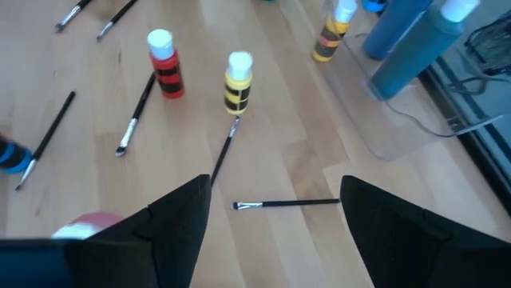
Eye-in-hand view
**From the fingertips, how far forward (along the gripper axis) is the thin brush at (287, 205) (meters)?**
0.185

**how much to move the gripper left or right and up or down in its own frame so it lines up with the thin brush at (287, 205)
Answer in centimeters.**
right 3.1; down 13.6

